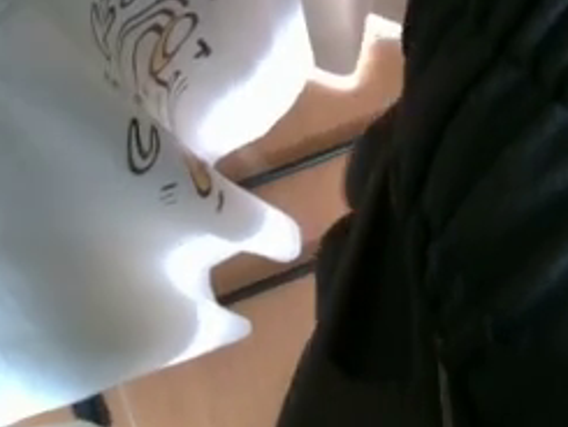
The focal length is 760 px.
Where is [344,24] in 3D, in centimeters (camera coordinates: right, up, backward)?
(8.3, 25.4, -100.5)

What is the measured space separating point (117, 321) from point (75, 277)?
0.084 metres

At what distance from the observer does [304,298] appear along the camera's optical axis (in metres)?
1.217

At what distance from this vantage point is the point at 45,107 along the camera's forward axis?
1.098ft

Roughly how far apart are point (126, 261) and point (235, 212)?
0.143 m

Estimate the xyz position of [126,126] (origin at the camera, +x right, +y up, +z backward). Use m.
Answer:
(-0.077, 0.044, -0.395)

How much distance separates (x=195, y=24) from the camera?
568 mm

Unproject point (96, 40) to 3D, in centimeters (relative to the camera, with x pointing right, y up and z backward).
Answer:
(-9.3, 8.8, -40.0)

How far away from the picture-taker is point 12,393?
1.191 ft

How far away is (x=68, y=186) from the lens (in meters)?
0.377

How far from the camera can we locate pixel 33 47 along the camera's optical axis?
0.316m

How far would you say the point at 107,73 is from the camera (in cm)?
40.3

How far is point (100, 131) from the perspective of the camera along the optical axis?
1.244 feet

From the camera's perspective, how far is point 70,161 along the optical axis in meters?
0.367
